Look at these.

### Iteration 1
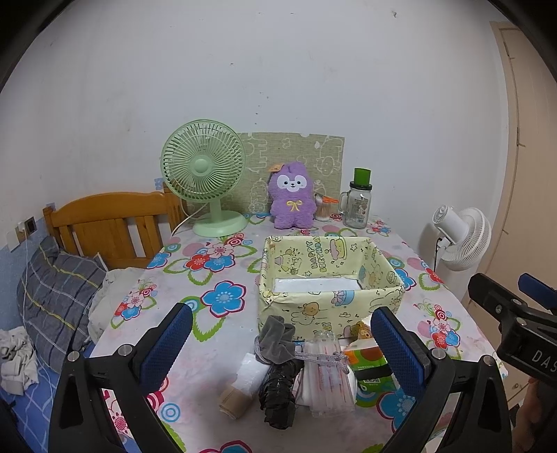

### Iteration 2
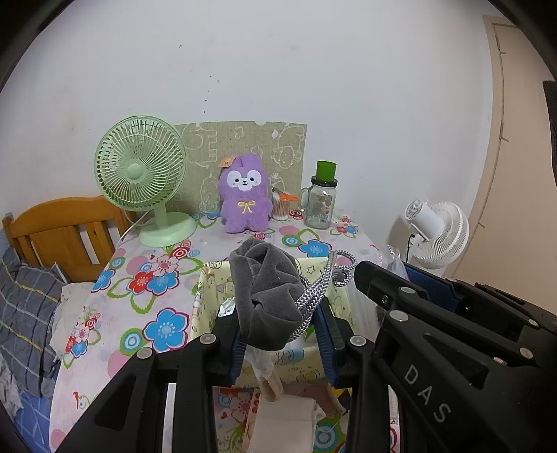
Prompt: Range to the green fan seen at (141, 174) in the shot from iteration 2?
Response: 34.4 centimeters


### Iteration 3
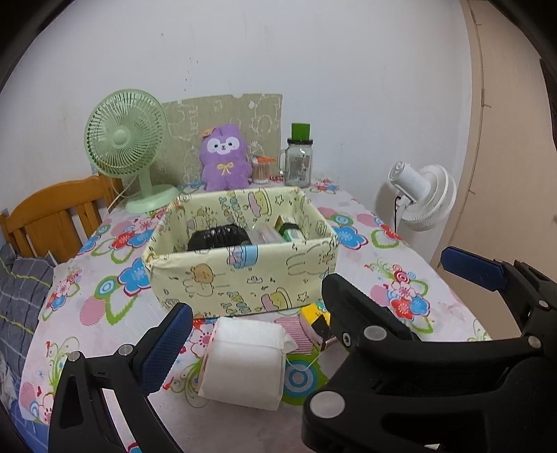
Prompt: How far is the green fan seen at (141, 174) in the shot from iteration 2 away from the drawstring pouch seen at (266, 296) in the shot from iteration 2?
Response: 40.5 centimeters

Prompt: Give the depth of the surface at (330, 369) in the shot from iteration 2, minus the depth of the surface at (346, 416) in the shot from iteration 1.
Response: -11.7 centimeters

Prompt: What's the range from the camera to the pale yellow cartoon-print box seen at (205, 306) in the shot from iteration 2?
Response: 25.4 centimeters

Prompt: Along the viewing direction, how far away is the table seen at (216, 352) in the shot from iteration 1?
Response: 27.2 centimeters

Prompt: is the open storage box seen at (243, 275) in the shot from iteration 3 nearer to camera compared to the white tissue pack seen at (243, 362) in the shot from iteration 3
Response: no

